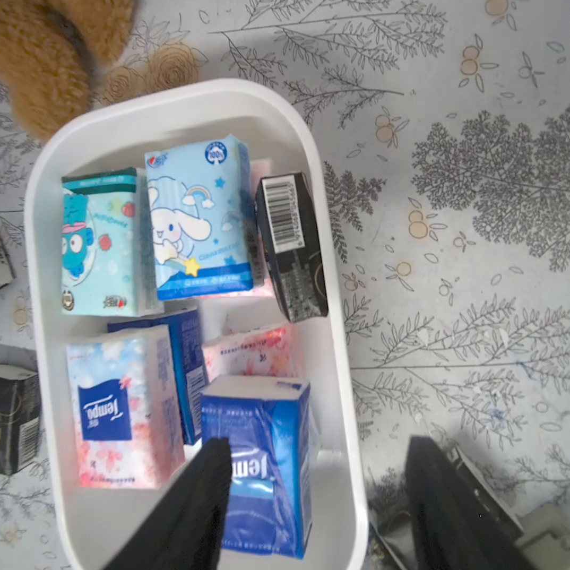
(1) Estimate how far the white storage box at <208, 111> sits to the left or right of the gripper tips. In meters, please.
Solution: 0.059 m to the left.
(2) Tell me whether the black packet at <286, 217> is left or right of the end effector.
Solution: Left.
(3) What's the image-vertical offset of the black packet at <286, 217> from the gripper's line in the wrist camera in meters?
Solution: 0.030 m up.
(4) From the hand camera, give the white storage box's vertical offset from the gripper centerline. In meters, please.
Solution: 0.067 m up.
